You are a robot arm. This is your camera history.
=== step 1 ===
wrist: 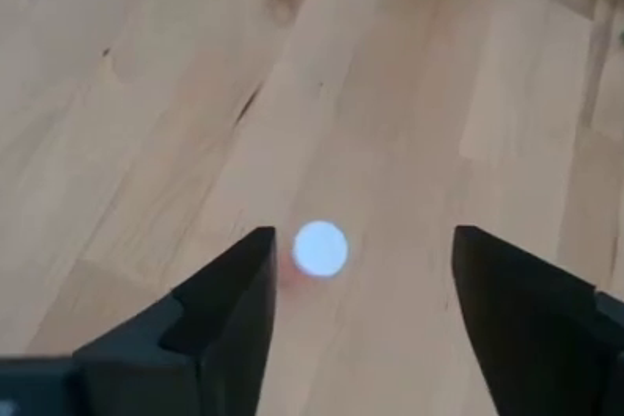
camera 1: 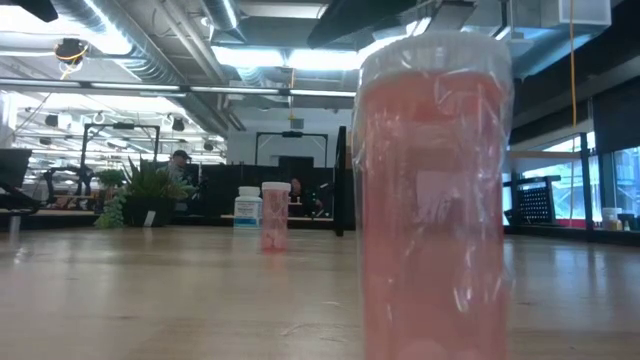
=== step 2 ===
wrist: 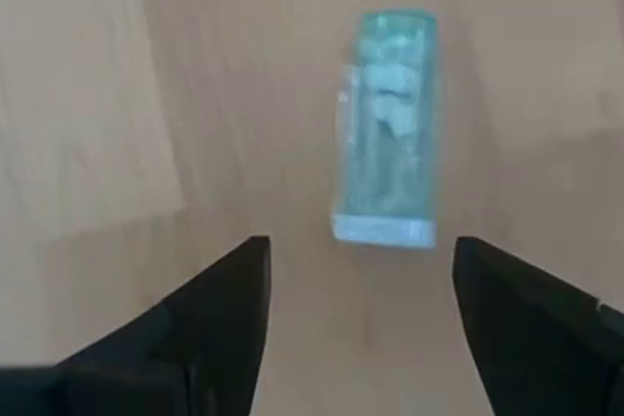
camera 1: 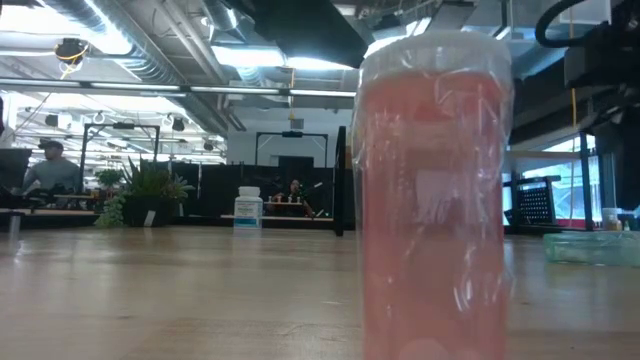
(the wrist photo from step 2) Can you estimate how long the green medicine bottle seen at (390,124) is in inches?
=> 2.7 inches
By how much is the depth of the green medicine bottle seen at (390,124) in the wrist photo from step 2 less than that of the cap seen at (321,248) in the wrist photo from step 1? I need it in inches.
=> 3.9 inches
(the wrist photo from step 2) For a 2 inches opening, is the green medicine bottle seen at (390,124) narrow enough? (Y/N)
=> Y
